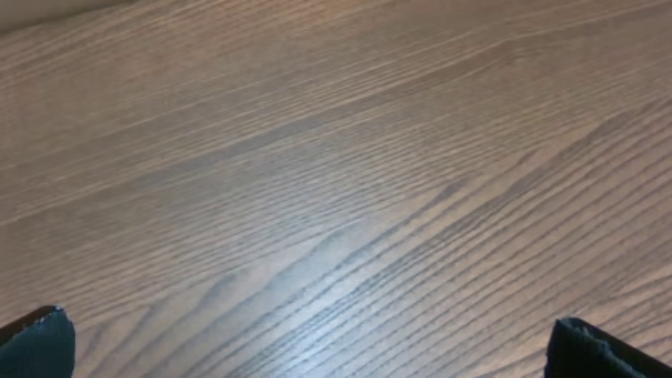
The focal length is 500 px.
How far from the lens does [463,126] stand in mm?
410

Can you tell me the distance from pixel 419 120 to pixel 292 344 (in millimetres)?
199

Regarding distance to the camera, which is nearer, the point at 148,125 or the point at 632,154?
the point at 148,125

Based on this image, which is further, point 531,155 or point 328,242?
point 531,155

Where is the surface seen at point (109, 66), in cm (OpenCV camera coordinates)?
(-18.2, -9.8, 38.8)

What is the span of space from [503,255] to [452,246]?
38 millimetres

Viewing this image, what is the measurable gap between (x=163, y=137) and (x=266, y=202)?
9.3cm

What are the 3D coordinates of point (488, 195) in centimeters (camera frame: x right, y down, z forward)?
(11.6, 0.5, 38.8)

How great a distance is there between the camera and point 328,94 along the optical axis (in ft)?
1.33

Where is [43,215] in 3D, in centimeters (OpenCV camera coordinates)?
(-20.1, 1.9, 33.5)

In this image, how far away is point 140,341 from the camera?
313 millimetres

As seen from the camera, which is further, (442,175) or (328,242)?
(442,175)

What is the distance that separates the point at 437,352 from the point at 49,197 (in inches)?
11.20

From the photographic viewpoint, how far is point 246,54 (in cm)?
40.9

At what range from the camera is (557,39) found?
46.2cm

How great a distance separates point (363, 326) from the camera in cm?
33.7

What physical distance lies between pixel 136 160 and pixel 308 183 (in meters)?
0.13

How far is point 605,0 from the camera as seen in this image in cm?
49.1

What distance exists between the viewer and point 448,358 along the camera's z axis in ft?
1.10

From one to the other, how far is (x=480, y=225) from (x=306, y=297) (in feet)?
0.46

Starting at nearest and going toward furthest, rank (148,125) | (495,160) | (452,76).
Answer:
(148,125) → (495,160) → (452,76)

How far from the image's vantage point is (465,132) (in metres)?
0.41

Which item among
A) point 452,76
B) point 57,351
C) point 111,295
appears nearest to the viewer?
point 57,351
